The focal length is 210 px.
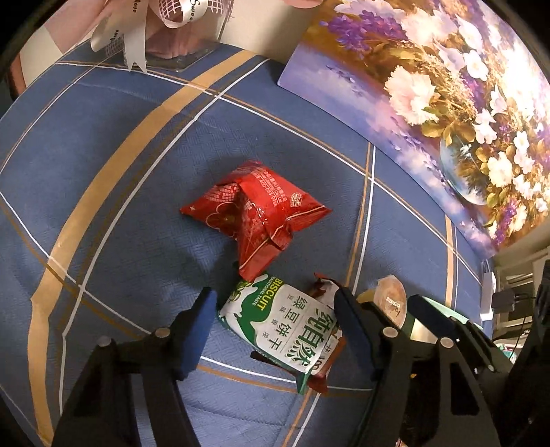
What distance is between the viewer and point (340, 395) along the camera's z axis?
140 mm

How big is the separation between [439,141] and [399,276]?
0.647 feet

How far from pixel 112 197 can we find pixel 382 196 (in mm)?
272

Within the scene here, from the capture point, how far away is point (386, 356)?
6.2cm

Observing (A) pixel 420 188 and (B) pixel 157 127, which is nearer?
(B) pixel 157 127

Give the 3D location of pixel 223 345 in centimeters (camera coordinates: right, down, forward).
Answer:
(-3.5, 7.4, 12.7)

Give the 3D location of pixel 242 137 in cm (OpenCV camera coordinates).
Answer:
(-2.9, -9.2, 18.1)

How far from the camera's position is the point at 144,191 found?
5.42 inches

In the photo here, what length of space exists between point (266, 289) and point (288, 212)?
0.05 metres

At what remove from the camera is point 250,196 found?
112mm

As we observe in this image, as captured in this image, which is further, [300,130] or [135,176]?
[300,130]

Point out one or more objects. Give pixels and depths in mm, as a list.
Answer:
- green biscuit pack (285,327): 106 mm
- blue cloth (138,172): 139 mm
- red packet (254,210): 112 mm

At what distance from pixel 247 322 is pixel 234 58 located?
32.7 centimetres

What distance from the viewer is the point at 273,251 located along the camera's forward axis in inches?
4.78

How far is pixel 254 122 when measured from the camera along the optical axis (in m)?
0.19

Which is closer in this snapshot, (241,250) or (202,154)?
(241,250)

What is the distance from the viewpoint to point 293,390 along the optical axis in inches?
5.18

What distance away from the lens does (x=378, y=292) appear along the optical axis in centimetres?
13.8
